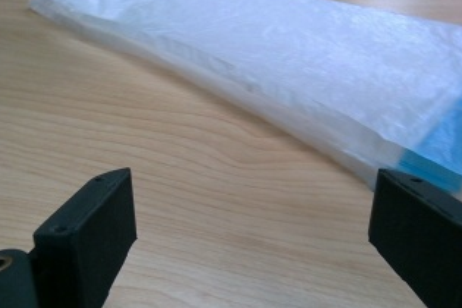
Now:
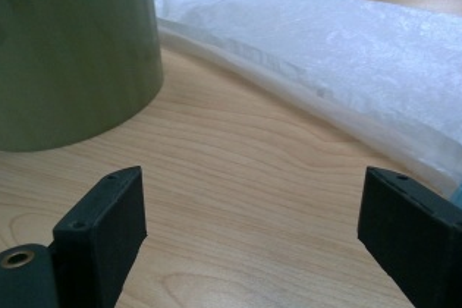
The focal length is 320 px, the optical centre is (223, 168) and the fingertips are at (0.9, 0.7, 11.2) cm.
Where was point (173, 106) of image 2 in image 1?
[103, 107]
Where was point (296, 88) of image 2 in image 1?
[226, 83]
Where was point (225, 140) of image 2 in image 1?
[155, 140]
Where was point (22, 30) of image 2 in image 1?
out of view
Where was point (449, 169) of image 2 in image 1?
[370, 158]
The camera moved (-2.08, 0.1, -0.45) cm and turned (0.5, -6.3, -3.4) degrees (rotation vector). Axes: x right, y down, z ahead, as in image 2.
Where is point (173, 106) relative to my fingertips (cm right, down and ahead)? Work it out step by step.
Same point in image 1: (103, 107)
Lens distortion: small
Without the rotation = (103, 107) rotated by (-0.5, 6.3, 3.4) degrees = (145, 106)
Shift in x = 145 - 173 = -28 px
Pixels from centre = 145 - 223 = -78 px
Depth = (focal length × move right - pixels from centre × move ahead) / shift = (320 × (-2.08) - (-78) × (-0.45)) / (-28) = (-665.6 - 35.1) / (-28) = -700.7 / (-28) = 25.0 cm
Right of the camera = (x - centre x) × depth / focal length = (173 - 223) × 25.0 / 320 = -3.9 cm
Down from the camera = (y - centre y) × depth / focal length = (106 - 168) × 25.0 / 320 = -4.8 cm
From the fingertips = (right, down, depth) - fingertips = (-3.9, -4.8, 25.0) - (0.9, 0.7, 11.2) = (-4.8, -5.5, 13.8) cm
Between the fingers? no
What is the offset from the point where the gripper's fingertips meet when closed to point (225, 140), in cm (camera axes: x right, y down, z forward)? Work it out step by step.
Same point in image 1: (155, 140)
Lens distortion: small
Without the rotation = (155, 140) rotated by (-0.5, 6.3, 3.4) degrees = (193, 140)
Shift in x = 193 - 225 = -32 px
Pixels from centre = 193 - 223 = -30 px
Depth = (focal length × move right - pixels from centre × move ahead) / shift = (320 × (-2.08) - (-30) × (-0.45)) / (-32) = (-665.6 - 13.5) / (-32) = -679.1 / (-32) = 21.2 cm
Right of the camera = (x - centre x) × depth / focal length = (225 - 223) × 21.2 / 320 = 0.1 cm
Down from the camera = (y - centre y) × depth / focal length = (140 - 168) × 21.2 / 320 = -1.9 cm
From the fingertips = (right, down, depth) - fingertips = (0.1, -1.9, 21.2) - (0.9, 0.7, 11.2) = (-0.8, -2.6, 10.0) cm
Between the fingers? no
